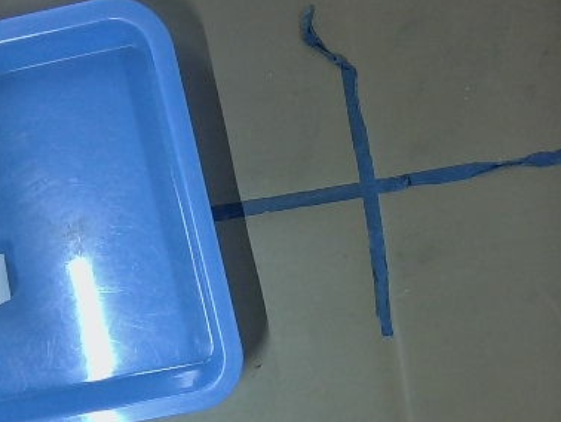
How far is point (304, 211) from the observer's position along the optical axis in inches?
18.14

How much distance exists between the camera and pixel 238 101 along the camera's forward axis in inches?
17.99

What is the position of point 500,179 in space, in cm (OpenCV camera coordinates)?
(14.4, -2.1, 44.6)

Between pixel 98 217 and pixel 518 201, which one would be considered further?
pixel 98 217

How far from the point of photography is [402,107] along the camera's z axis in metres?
0.45

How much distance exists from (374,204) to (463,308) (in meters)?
0.09

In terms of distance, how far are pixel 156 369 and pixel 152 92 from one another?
0.618 feet

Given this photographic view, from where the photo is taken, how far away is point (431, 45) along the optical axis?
44.1 cm

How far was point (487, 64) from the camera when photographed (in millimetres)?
439

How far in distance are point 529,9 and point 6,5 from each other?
33.5 cm

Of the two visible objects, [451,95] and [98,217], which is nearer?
[451,95]

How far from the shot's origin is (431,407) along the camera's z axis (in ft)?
1.53

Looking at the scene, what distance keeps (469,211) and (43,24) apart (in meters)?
0.29

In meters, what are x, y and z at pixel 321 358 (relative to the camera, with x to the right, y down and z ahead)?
(0.028, 0.102, 0.471)

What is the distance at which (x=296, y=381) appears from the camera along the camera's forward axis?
0.47 metres

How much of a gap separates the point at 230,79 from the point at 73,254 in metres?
0.16

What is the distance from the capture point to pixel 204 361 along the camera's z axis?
1.567ft

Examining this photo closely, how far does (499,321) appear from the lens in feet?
1.50

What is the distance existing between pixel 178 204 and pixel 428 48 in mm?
192

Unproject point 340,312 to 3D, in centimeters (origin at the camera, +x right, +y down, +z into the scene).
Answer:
(4.1, 6.9, 46.6)
